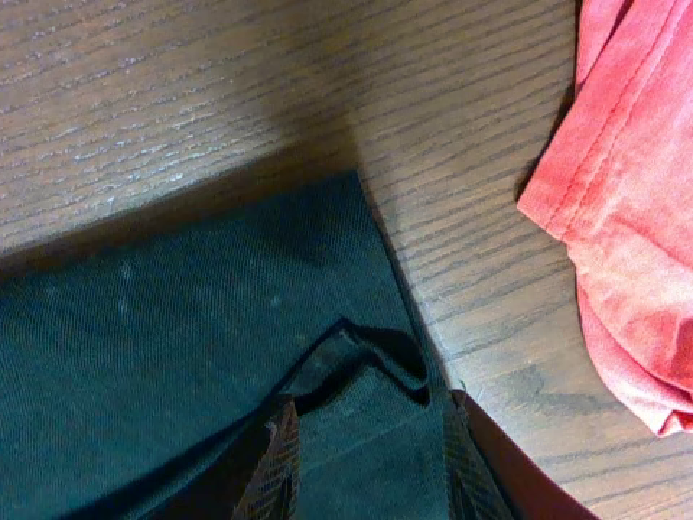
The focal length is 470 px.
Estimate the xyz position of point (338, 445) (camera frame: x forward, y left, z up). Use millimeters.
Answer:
(181, 3, -72)

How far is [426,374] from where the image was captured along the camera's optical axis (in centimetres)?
17.4

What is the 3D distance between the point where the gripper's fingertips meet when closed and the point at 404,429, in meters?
0.094

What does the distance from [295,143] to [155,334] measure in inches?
3.12

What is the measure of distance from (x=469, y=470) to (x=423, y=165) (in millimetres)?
103

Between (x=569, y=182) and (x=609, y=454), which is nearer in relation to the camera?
(x=569, y=182)

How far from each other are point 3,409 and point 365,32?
0.563 feet

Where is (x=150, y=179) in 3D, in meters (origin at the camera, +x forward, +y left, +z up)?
(0.147, 0.060, 0.025)

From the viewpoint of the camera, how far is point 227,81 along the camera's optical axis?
139mm

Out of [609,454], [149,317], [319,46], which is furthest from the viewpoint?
[609,454]

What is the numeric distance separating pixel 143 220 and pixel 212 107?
42 millimetres

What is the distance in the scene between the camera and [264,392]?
6.79 inches

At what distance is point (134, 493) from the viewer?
0.180m

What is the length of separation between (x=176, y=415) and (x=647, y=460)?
0.665 ft

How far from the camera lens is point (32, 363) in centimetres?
15.9

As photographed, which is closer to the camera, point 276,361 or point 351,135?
point 351,135

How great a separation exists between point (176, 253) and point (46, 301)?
45 mm

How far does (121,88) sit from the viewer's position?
5.41 inches

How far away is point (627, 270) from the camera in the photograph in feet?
0.530

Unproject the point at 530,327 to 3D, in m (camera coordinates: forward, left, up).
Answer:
(0.176, -0.070, -0.026)

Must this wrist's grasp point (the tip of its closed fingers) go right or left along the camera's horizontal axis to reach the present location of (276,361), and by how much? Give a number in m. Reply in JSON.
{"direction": "left", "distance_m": 0.029}

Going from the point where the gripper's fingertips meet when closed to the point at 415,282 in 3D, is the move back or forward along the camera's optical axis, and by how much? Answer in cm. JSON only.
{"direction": "forward", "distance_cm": 7.1}

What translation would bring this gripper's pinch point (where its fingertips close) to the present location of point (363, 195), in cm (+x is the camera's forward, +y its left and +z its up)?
(5.7, -0.1, 5.5)

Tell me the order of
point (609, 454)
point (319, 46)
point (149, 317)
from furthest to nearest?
point (609, 454)
point (149, 317)
point (319, 46)

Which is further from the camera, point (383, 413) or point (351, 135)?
point (383, 413)

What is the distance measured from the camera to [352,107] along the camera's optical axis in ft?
0.473

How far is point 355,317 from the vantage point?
16.5 centimetres
